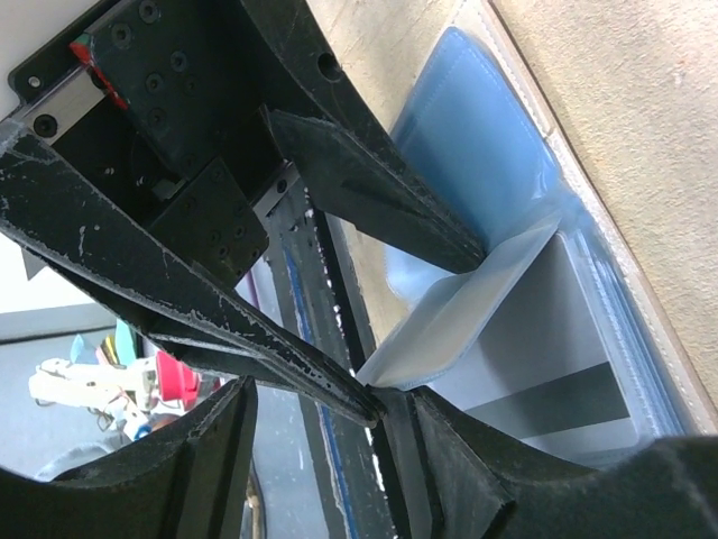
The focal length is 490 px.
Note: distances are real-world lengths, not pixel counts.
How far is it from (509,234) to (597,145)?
38 mm

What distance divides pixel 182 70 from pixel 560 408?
149 mm

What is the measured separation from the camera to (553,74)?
5.41 inches

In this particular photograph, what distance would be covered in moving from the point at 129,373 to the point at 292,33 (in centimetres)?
100.5

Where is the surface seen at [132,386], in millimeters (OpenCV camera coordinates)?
(-473, 245, 984)

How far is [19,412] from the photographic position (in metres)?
2.391

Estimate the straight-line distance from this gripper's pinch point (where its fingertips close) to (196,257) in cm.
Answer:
6.0

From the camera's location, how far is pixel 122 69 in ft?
0.417

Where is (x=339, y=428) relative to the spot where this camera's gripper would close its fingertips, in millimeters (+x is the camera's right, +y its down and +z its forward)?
(-3, 74, 164)

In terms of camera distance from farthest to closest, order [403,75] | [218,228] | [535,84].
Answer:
[403,75], [218,228], [535,84]

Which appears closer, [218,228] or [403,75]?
[218,228]

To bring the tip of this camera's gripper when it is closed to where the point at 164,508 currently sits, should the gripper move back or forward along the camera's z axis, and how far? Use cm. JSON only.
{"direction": "back", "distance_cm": 7.6}

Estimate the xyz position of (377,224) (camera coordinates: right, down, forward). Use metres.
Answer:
(0.006, -0.016, 0.177)

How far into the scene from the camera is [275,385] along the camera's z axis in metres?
0.162

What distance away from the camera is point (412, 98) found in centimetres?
18.8

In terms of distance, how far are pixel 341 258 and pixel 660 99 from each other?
204 mm

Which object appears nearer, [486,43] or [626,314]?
[626,314]

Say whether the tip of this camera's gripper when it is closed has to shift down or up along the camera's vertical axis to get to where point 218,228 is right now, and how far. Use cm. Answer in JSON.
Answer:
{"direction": "up", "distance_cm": 4.3}

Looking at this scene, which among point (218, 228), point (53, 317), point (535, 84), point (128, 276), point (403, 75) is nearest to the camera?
point (128, 276)

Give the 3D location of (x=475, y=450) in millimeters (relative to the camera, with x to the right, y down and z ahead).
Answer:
(19, 30, 81)

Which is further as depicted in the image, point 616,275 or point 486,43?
point 486,43

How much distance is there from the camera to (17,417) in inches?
93.65

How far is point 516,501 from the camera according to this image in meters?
0.062

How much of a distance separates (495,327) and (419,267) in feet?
0.140

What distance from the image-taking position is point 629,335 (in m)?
0.122

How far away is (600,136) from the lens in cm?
12.6

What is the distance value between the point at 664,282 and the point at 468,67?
8.9 cm
